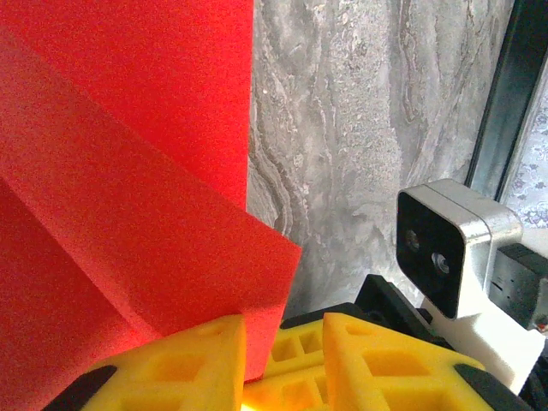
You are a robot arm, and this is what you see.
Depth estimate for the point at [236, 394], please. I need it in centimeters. Around 7.7 cm.
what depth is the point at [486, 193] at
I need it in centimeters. Around 42.4 cm.
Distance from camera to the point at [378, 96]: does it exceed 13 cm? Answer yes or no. Yes.
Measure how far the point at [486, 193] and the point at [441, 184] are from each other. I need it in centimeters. Around 35.2 cm.
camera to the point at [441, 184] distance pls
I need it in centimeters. Around 13.4 cm.
